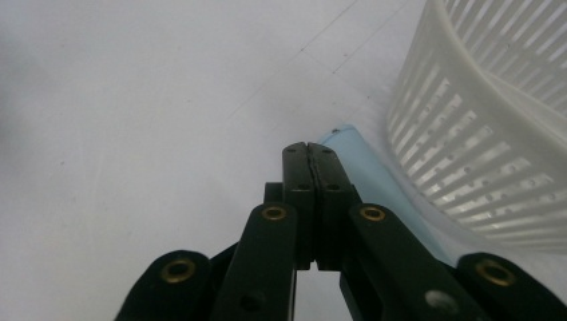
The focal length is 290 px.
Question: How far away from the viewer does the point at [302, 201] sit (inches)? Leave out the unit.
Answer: 3.1

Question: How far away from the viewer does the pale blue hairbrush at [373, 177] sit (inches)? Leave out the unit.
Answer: 5.1

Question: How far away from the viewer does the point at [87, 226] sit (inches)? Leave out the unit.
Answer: 6.9

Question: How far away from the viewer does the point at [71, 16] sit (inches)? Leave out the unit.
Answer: 9.3

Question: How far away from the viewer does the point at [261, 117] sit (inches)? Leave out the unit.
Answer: 7.6

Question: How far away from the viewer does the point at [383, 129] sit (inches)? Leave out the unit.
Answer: 7.2

